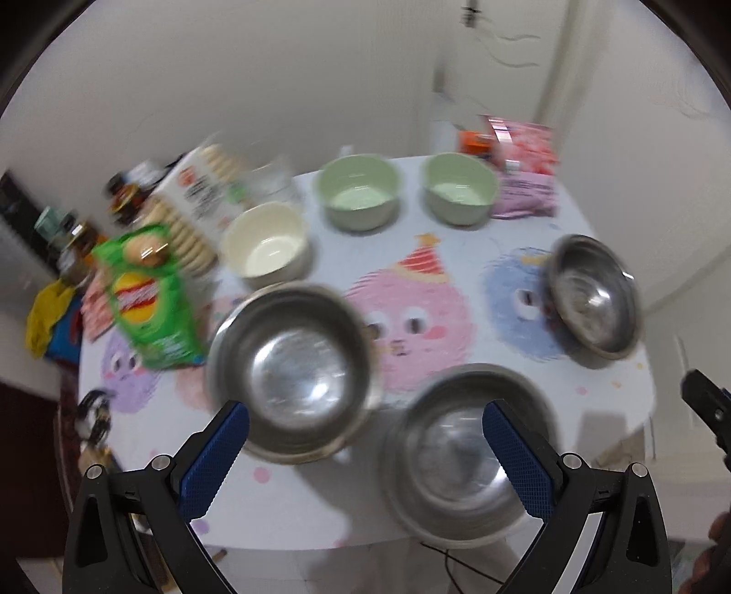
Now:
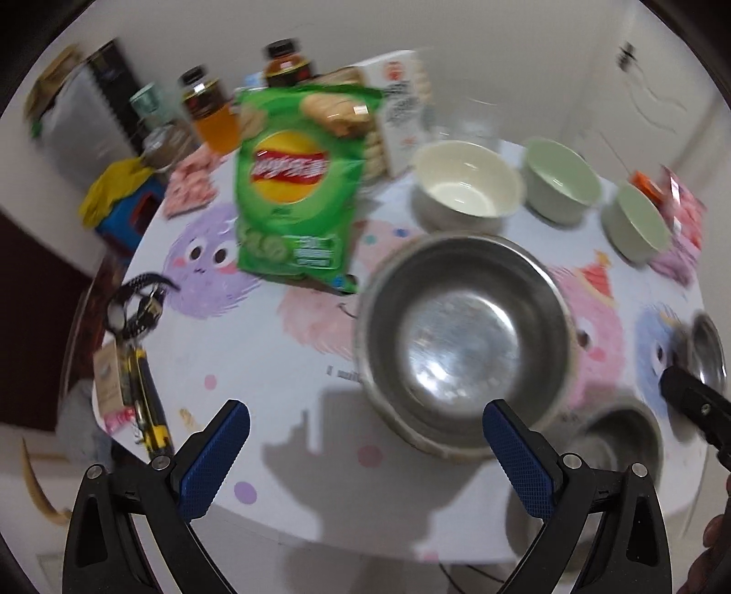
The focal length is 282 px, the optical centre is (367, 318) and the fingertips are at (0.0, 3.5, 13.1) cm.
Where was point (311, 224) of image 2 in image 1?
[164, 329]
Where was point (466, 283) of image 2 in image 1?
[282, 326]
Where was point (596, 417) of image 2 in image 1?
[421, 395]
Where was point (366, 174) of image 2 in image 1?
[198, 268]
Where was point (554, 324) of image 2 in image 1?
[352, 332]
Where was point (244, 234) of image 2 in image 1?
[134, 346]
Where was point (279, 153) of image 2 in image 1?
[128, 289]
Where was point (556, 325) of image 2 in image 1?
[353, 333]
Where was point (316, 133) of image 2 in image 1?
[140, 269]
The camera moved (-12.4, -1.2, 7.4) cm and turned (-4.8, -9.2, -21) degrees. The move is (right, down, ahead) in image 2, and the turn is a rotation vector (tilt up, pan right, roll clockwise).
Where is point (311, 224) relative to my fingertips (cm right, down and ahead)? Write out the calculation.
In image 1: (164, 329)
Lens distortion: too large to triangulate
Estimated depth ≈ 20.2 cm
Right of the camera ≈ -4.3 cm
Down from the camera ≈ -7.2 cm
Offset = (right, down, depth) − fingertips = (-4.3, -7.2, 20.2) − (0.0, 3.5, 13.1) = (-4.3, -10.7, 7.1) cm
Between the fingers? no
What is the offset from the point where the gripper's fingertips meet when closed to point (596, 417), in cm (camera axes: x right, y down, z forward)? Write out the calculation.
In image 1: (421, 395)
Lens distortion: too large to triangulate
Estimated depth ≈ 16.9 cm
Right of the camera ≈ 19.5 cm
Down from the camera ≈ 8.4 cm
Offset = (right, down, depth) − fingertips = (19.5, 8.4, 16.9) − (0.0, 3.5, 13.1) = (19.5, 4.9, 3.8) cm
Between the fingers? no
